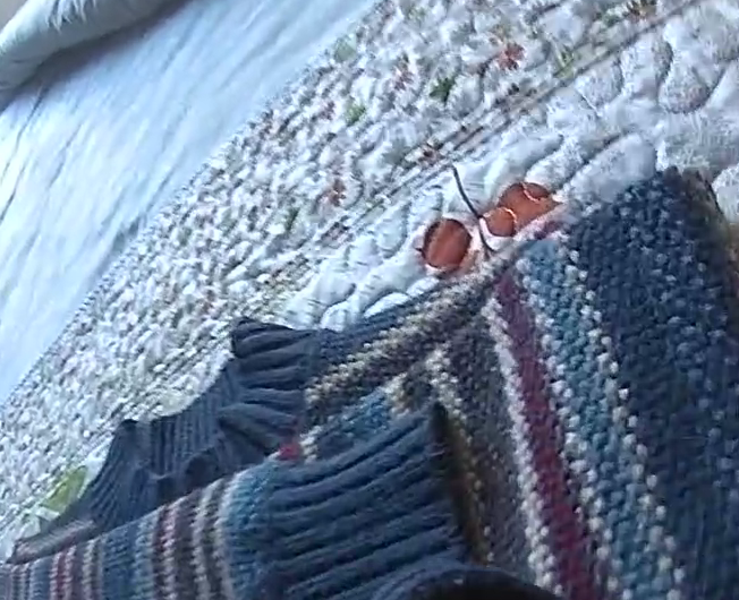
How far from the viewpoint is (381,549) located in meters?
0.183

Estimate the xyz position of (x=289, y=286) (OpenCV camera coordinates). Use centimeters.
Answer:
(-3.6, -0.6, 32.1)

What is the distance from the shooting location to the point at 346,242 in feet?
0.986

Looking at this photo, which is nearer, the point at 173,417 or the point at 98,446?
the point at 173,417

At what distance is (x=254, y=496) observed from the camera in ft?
0.753

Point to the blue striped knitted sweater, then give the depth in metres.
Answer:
[613,396], 0.142 metres

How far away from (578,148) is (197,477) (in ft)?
0.679

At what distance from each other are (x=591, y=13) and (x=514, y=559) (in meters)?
0.197

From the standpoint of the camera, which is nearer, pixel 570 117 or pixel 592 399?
pixel 592 399

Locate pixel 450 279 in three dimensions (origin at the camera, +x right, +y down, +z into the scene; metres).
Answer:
(0.028, -0.008, 0.245)

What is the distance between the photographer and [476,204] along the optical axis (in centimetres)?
24.9

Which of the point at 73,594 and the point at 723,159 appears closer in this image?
the point at 723,159

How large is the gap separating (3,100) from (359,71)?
3.858 feet

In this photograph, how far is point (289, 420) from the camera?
0.264 meters

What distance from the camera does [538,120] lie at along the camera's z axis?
0.241 metres

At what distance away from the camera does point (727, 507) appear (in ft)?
0.379

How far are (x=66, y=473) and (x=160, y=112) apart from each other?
34.7 cm

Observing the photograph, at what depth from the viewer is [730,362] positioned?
131 mm
